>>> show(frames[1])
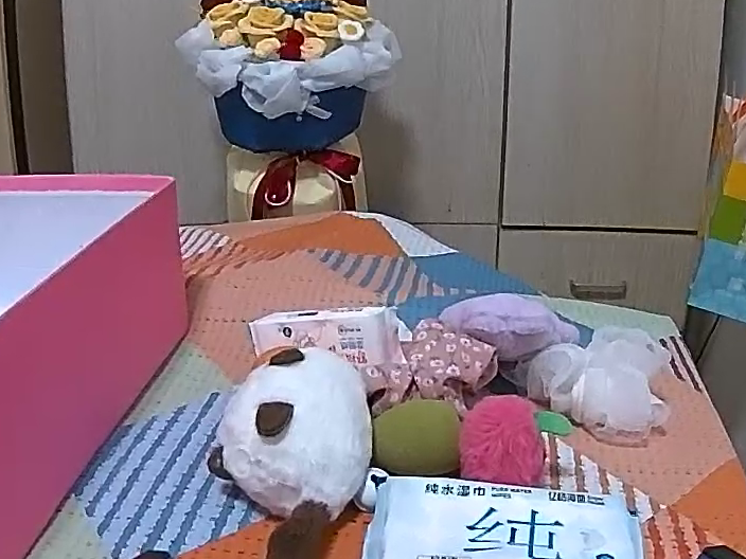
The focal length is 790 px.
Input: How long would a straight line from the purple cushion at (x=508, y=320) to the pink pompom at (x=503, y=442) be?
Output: Straight line: 3.6in.
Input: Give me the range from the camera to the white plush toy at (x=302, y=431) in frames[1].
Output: About 13.7in.
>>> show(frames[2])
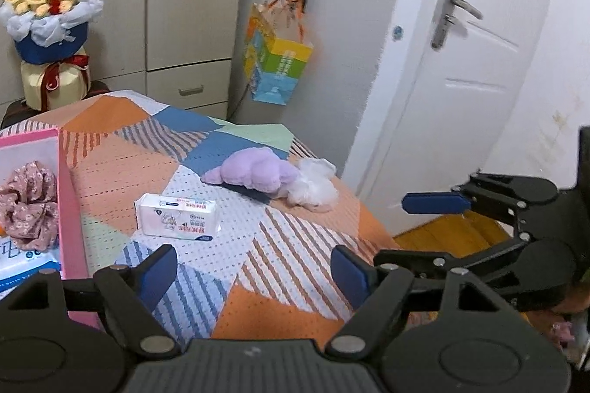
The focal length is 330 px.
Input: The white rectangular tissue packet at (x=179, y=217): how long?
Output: I make the white rectangular tissue packet at (x=179, y=217) about 3.5in.
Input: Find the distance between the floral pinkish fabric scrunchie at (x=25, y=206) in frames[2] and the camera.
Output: About 9.5in.
